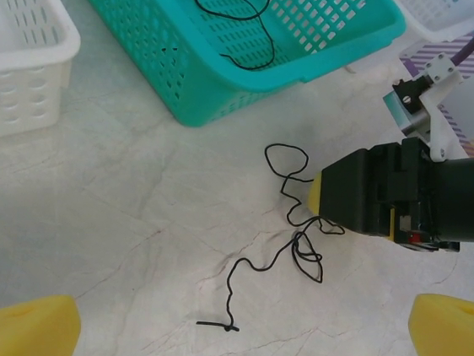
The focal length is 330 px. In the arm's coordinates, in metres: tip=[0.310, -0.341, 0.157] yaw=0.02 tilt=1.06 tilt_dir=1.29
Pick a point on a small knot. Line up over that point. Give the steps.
Small knot: at (227, 327)
Going straight down, the gripper lands at: (139, 349)
Offset right in the image ≈ 0.056 m
Offset up in the image ≈ 0.016 m
Image right, in the arm's axes = (cos(yaw), sin(yaw)) = (cos(0.02), sin(0.02)) = (1.000, 0.020)
Image up, in the arm's axes = (-sin(yaw), cos(yaw)) = (-0.020, 1.000)
Move = offset right · image right + offset up · image up = 0.056 · (1.000, 0.020) + 0.016 · (-0.020, 1.000) = (0.056, 0.017) m
Goal = tip + move = (0.310, -0.341) + (0.056, 0.017) = (0.366, -0.324) m
Distance to move = √(0.056² + 0.017²) = 0.059 m
Lined up before moving (within 0.02 m)? 0.059 ≥ 0.02, so no
